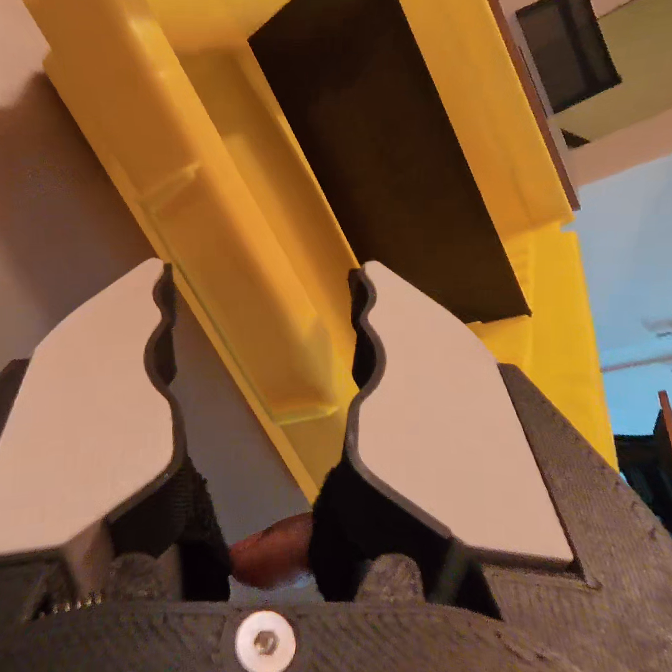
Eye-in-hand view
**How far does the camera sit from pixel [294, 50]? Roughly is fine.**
Maybe 23 centimetres.

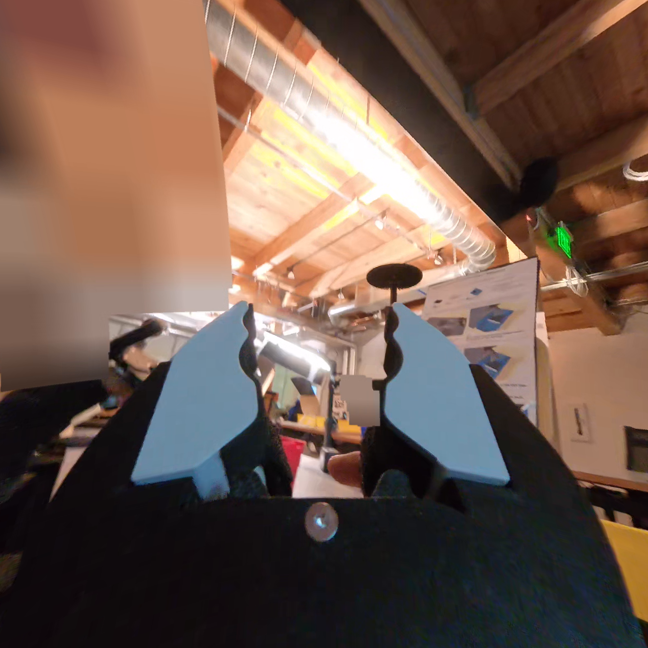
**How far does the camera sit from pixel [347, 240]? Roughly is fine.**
Maybe 442 centimetres.

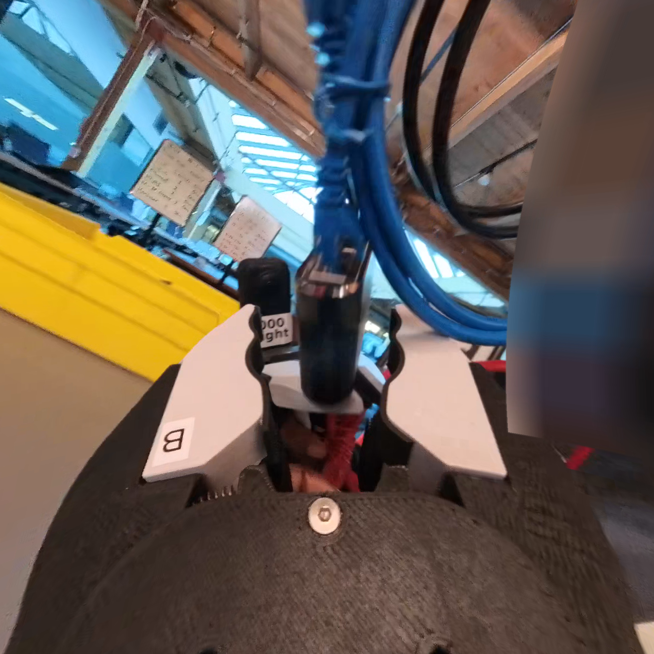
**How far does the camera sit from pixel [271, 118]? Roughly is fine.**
Maybe 387 centimetres.

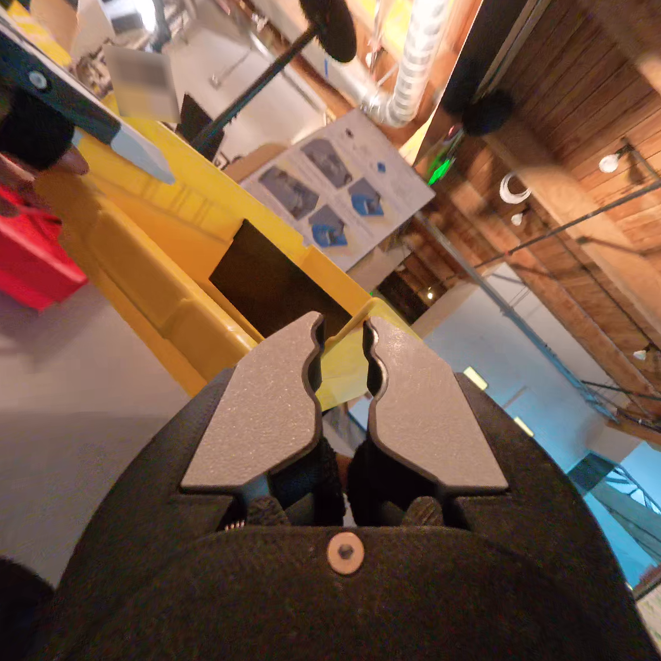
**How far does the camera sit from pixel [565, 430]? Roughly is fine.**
Maybe 470 centimetres.

